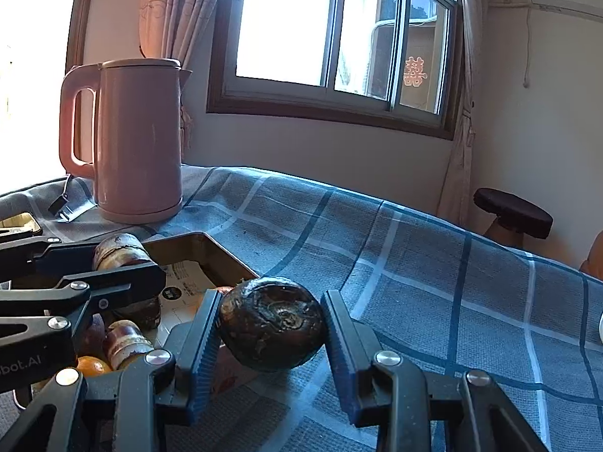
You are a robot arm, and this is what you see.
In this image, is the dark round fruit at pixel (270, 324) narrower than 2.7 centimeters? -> no
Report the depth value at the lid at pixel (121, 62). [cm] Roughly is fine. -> about 33 centimeters
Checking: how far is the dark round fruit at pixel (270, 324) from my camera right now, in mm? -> about 99 millimeters
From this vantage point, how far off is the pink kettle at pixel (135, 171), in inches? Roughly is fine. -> about 16 inches
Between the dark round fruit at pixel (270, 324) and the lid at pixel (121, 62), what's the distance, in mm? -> about 387 millimeters
